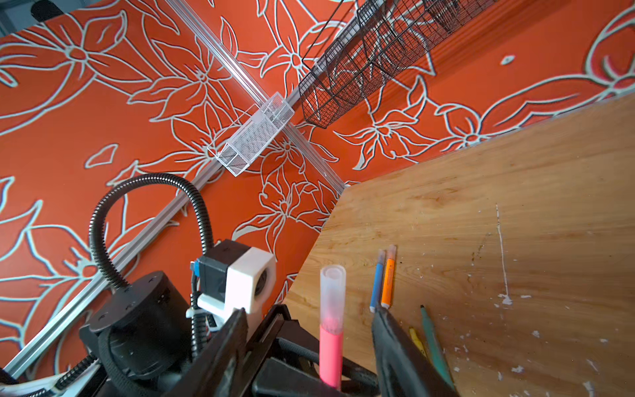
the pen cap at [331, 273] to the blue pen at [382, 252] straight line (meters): 0.433
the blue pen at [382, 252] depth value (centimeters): 52.0
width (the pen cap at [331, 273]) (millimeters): 14
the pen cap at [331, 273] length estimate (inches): 1.6
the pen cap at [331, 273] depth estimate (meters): 0.127
